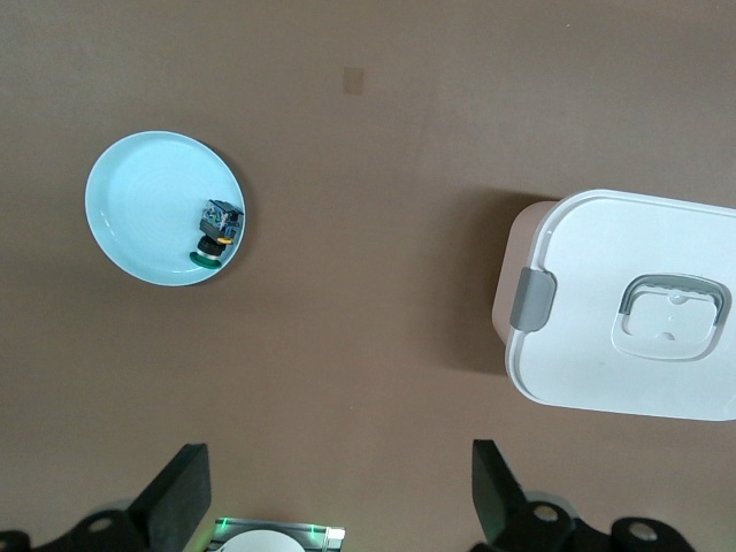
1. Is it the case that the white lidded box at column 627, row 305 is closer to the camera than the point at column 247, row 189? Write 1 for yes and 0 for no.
1
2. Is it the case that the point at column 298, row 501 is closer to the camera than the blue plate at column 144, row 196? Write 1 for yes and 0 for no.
0
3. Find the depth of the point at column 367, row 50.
The camera is 52.0 cm from the point at column 367, row 50.
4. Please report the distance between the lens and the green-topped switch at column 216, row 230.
It's roughly 52.4 cm from the lens.
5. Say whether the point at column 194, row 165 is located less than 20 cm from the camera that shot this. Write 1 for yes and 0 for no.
0
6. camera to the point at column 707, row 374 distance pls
I'd estimate 49.4 cm.
